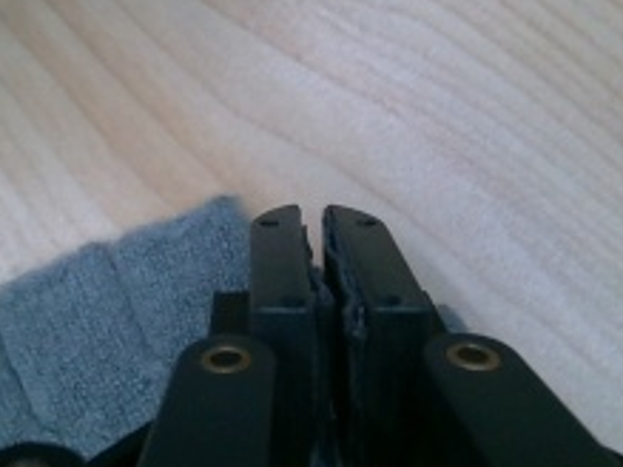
Could you tell me how far apart the surface at column 92, row 52 and the surface at column 590, row 75 really are?
4.0 inches

At what distance from the camera does the surface at column 92, row 52 appear?
5.0 inches

Tell me how far into the scene the surface at column 590, row 75 sits, measured from the camera.
5.0 inches

For this image, determine the depth of the surface at column 89, row 12.
5.1 inches

Quick one: depth of the surface at column 487, row 98?
5.0 inches

The surface at column 27, row 354 — depth?
3.6 inches

Tell me how far it is between the surface at column 89, row 12 and the surface at column 487, row 98.
3.4 inches

